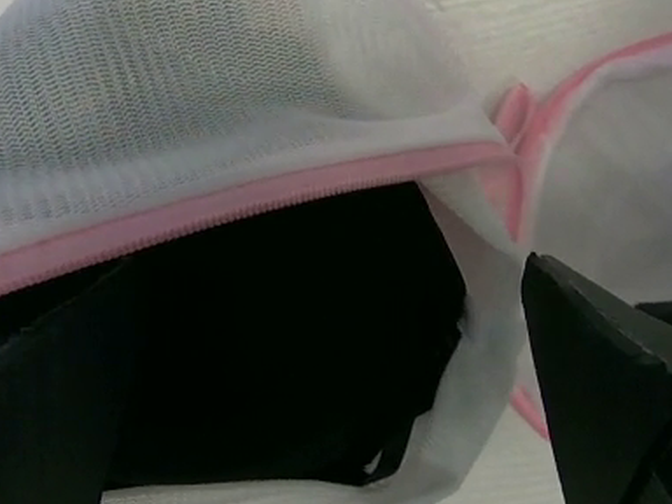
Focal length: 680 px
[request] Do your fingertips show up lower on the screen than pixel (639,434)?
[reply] No.
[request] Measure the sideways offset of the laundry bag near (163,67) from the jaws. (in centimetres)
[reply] The horizontal offset in the image from the tool tip to the laundry bag near (163,67) is 2.9 centimetres to the left.
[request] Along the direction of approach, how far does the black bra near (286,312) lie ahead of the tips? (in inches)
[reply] The black bra near (286,312) lies ahead of the gripper tips, along the gripper axis, by 0.3 inches.
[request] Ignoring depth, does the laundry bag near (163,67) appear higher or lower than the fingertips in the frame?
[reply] In the frame, the laundry bag near (163,67) appears higher than the fingertips.
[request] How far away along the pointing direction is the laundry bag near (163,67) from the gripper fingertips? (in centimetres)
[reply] Depth-wise, along the approach, the laundry bag near (163,67) lies in front of the fingers by 0.8 centimetres.
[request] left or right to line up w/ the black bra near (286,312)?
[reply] From the hand's current position, the black bra near (286,312) is to the left.
